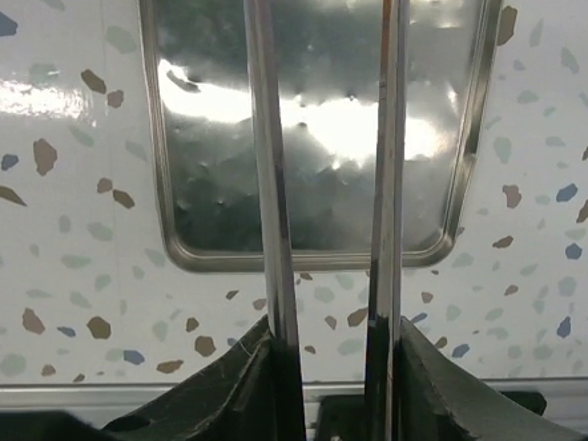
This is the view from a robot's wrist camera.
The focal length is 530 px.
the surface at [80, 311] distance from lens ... 0.350 m
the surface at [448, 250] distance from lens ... 0.344 m
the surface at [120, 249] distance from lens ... 0.334 m
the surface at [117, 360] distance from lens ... 0.372 m
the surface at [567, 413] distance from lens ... 0.448 m
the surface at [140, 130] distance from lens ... 0.303 m
